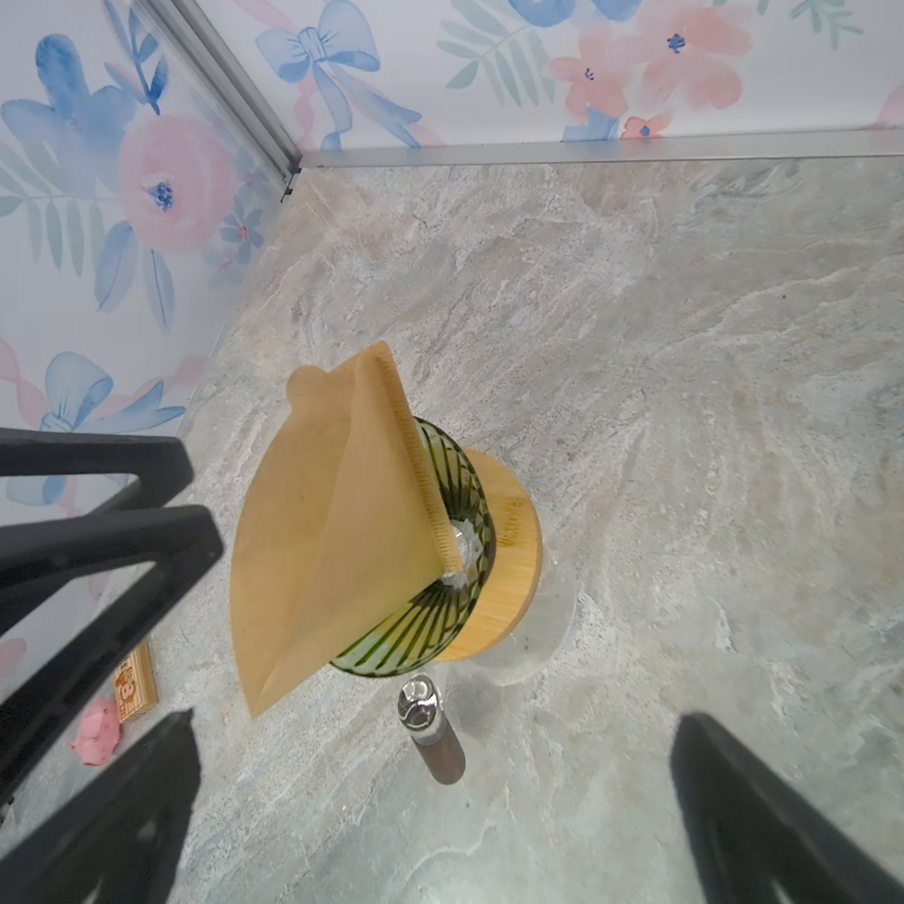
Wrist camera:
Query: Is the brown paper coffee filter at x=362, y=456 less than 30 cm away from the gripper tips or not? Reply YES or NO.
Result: YES
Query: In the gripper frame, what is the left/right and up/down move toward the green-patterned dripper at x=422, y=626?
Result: left by 0.4 cm; down by 6.4 cm
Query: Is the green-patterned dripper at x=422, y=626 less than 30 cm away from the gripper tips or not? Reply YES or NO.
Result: YES
